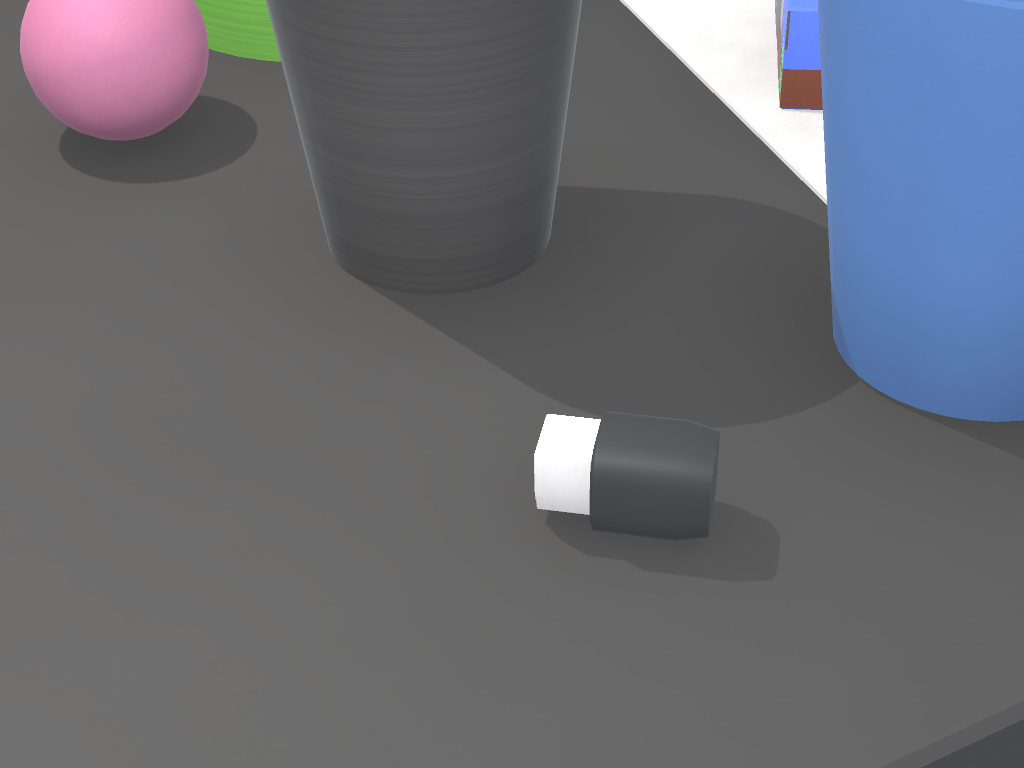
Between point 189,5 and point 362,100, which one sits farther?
point 189,5

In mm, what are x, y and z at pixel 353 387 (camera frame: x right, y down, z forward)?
(-35, 1, 347)

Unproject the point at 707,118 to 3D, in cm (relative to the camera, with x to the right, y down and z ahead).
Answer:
(5.4, -7.4, 44.4)

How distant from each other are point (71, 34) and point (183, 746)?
213 mm

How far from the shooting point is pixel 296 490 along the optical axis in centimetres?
32.0

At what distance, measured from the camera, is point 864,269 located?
1.062ft

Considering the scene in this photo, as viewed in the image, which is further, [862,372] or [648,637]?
[862,372]

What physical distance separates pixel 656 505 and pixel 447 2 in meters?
0.111

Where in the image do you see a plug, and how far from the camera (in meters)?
(629,473), 0.294 meters

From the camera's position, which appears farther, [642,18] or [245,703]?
[642,18]

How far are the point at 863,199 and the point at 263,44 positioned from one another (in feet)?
0.746

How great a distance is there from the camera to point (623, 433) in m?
0.300

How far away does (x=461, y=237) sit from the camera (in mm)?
365

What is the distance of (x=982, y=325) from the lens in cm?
31.3

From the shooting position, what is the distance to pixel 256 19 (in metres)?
0.473

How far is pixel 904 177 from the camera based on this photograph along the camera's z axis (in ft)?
0.984

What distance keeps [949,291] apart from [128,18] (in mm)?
221

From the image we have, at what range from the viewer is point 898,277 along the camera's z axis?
316 mm
